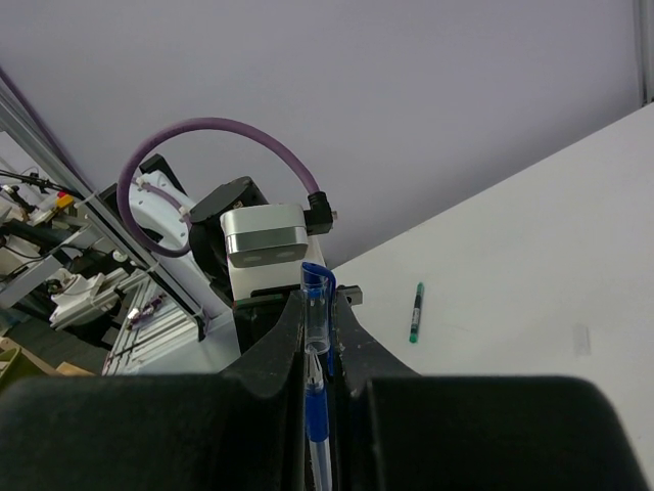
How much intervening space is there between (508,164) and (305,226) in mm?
724

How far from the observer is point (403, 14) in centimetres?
64.2

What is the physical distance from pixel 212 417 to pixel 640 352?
53.1 centimetres

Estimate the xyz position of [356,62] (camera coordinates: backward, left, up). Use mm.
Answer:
(-669, -52, 309)

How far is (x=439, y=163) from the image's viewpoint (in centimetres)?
78.3

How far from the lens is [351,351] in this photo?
9.1 cm

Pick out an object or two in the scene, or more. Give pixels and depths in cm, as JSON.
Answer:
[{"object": "blue pen cap", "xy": [316, 292], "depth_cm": 13.8}]

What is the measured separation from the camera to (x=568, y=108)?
0.761 meters

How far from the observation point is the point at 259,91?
0.671 meters

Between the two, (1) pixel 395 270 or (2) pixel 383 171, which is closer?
(1) pixel 395 270

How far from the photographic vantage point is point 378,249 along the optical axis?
78.8 cm

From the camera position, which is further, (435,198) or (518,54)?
(435,198)

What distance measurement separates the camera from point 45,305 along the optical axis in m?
1.847

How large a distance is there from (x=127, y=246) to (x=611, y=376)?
0.778 m

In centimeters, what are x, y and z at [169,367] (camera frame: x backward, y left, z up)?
(-82.5, 32.4, -25.1)

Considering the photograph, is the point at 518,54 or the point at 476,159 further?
the point at 476,159

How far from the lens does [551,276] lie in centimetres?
54.8

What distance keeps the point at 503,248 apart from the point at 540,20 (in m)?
0.399
